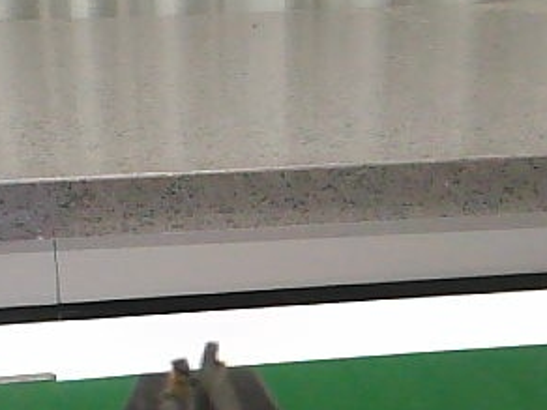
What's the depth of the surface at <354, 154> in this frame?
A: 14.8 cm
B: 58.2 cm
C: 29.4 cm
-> B
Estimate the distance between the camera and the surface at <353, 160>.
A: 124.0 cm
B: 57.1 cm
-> B
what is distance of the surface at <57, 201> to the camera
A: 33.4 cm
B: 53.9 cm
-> B
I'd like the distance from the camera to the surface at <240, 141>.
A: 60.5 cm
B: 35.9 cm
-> A
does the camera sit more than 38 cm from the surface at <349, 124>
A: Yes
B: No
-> A
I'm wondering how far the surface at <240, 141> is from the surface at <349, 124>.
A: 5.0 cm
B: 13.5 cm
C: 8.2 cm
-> C
